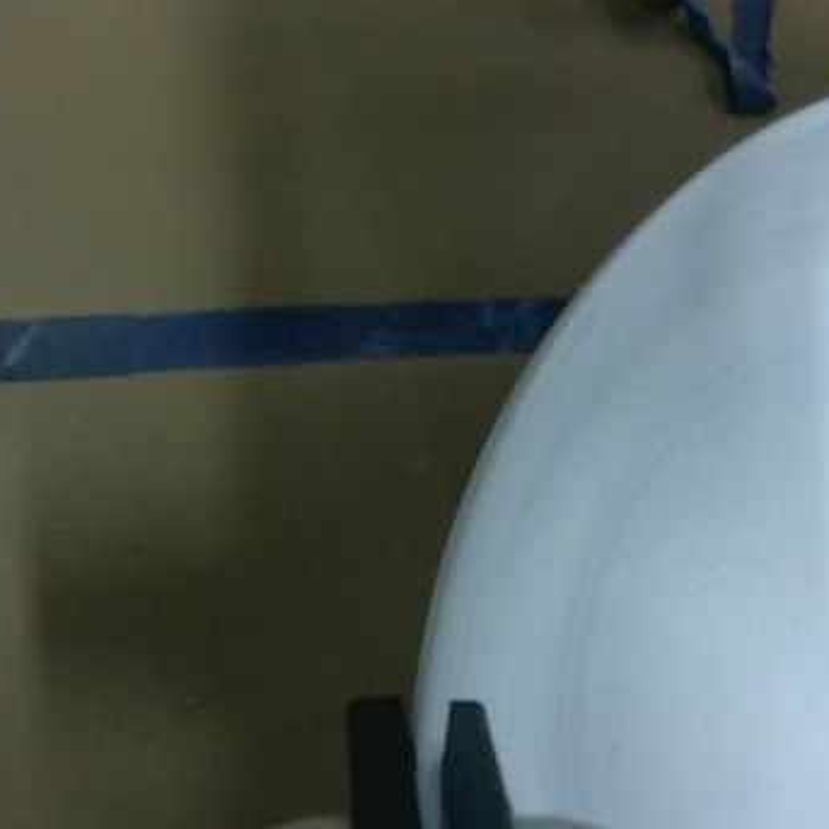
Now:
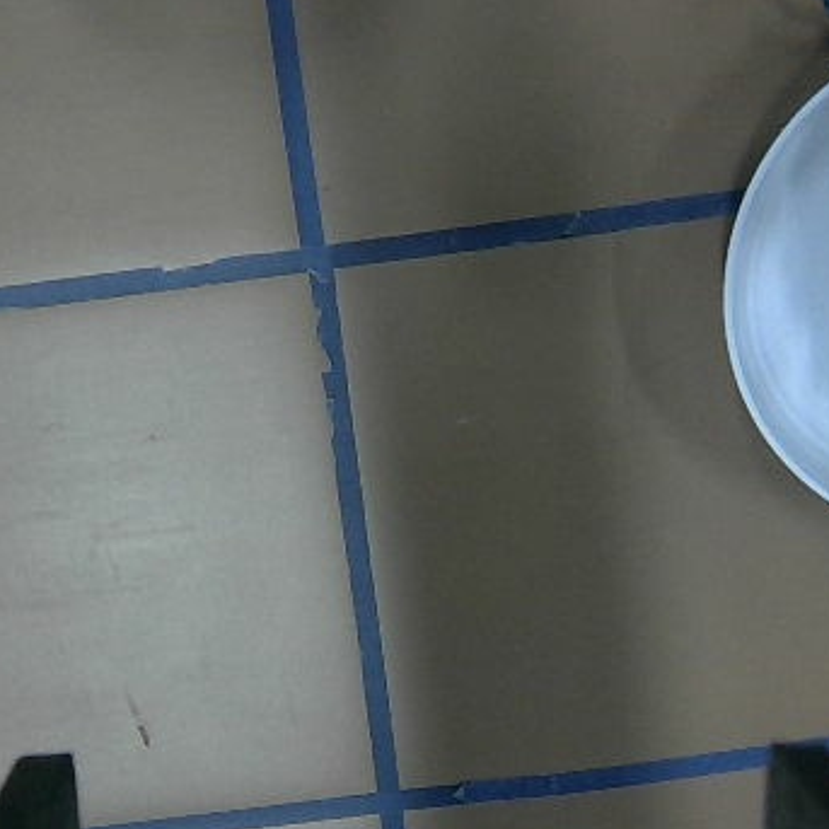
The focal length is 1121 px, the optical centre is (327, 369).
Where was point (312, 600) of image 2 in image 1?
out of view
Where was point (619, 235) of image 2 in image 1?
[136, 387]
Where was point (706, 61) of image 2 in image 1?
[356, 7]
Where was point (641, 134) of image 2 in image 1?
[200, 151]
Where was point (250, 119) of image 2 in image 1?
out of view
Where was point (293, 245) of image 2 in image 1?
out of view
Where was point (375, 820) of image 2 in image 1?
out of view
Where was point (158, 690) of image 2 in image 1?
out of view
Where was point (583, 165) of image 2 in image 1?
[54, 208]
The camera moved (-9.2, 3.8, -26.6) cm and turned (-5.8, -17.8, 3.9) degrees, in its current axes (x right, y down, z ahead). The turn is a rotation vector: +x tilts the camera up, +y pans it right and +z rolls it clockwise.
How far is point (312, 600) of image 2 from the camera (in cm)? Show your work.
Same point in image 1: out of view, so can't triangulate
Depth ≈ 47.7 cm
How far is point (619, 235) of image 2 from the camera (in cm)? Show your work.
Same point in image 1: (136, 387)
Lens distortion: small
Without the rotation = (136, 387) rotated by (5.8, 17.8, -3.9) degrees = (485, 274)
Disparity in x = 485 - 619 = -134 px
Pixels from centre = 485 - 327 = 158 px
Depth = (focal length * move right - pixels from centre * move ahead) / disparity = (1121 * (-9.2) - 158 * (-26.6)) / (-134) = (-10313.2 - (-4202.8)) / (-134) = -6110.4 / (-134) = 45.6 cm
